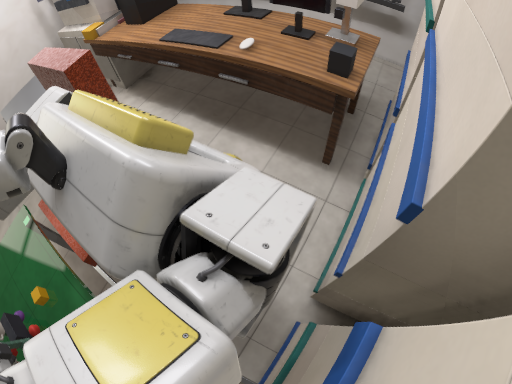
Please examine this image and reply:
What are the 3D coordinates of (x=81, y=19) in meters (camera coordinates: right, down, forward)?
(-1.948, -1.926, 1.916)

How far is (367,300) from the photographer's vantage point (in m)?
0.831

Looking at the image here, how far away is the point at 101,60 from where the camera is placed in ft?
7.239

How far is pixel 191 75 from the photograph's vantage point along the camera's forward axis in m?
2.487

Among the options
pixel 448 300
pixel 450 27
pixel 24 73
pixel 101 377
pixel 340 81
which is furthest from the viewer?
pixel 24 73

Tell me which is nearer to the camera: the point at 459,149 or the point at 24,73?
the point at 459,149

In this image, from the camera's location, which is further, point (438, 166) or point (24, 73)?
point (24, 73)

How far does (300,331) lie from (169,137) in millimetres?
905

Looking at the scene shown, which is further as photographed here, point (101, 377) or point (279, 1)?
point (279, 1)

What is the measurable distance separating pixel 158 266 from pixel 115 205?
0.099 metres

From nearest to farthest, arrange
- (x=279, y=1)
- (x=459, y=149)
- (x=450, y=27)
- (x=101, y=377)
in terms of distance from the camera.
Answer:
(x=101, y=377)
(x=459, y=149)
(x=450, y=27)
(x=279, y=1)

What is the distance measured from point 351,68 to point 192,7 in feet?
5.485

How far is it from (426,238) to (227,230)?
0.325 m

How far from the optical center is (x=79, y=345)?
0.507ft

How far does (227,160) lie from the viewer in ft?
2.248

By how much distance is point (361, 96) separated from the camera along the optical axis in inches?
85.31

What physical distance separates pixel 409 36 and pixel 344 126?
1.475m

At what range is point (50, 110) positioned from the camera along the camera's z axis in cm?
33.4

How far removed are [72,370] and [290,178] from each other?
5.617 ft

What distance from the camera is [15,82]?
2137 millimetres

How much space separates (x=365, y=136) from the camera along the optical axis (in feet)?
6.325

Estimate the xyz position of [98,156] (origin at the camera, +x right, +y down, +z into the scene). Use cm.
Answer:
(-19.5, -4.4, 27.3)

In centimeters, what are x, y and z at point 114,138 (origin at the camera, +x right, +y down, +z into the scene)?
(-18.0, -6.8, 28.6)
